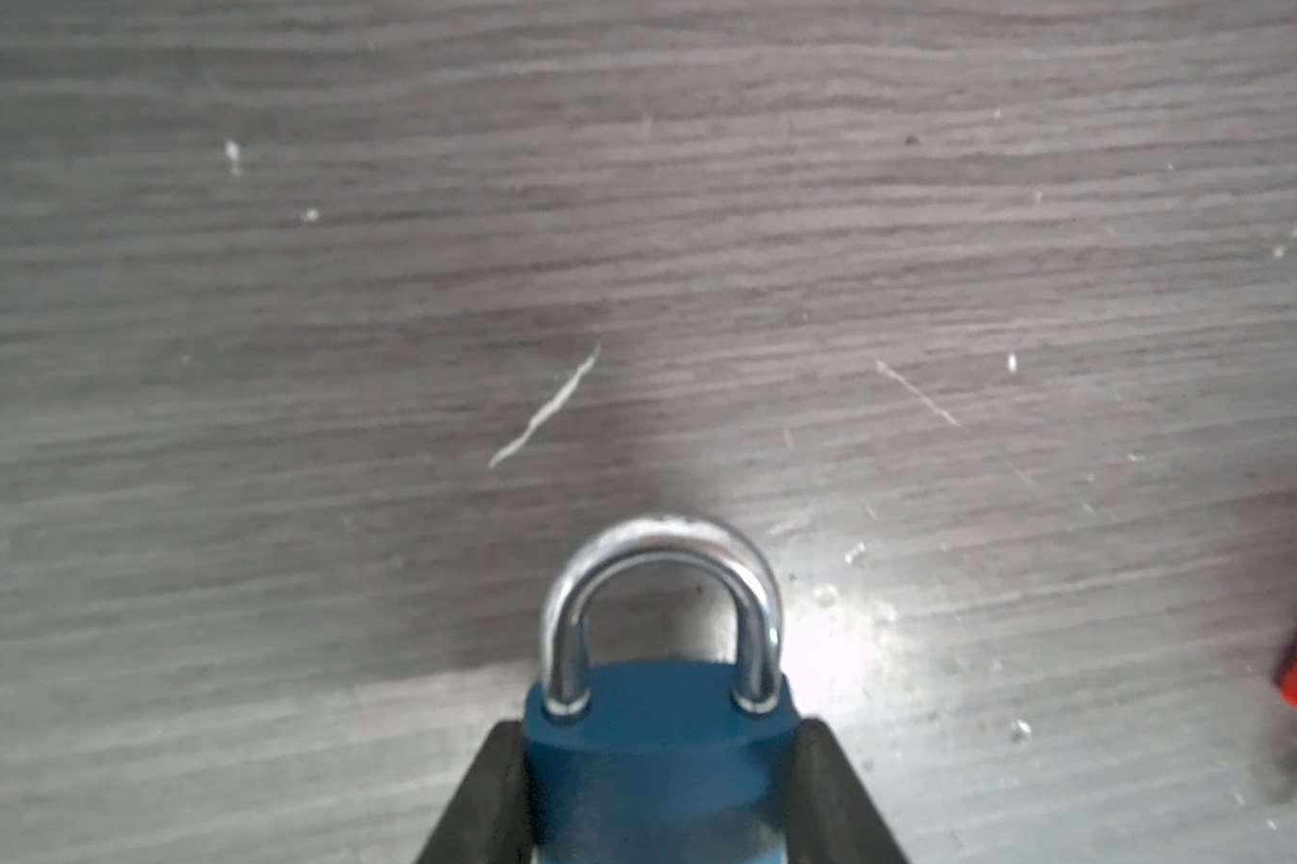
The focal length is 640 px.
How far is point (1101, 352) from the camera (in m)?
0.118
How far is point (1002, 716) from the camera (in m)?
0.130
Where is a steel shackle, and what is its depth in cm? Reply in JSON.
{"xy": [683, 539], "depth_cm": 7.8}
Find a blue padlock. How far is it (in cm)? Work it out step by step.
Position in the image: (659, 739)
Opposite edges: (523, 733), (793, 706)
Size in the image = √((793 − 523)² + (733 − 706)²) = 271 px
Physical size ≈ 3.7 cm
Distance = focal length × physical size / size in the image = 640 × 3.7 / 271 = 8.7 cm
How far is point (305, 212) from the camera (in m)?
0.095
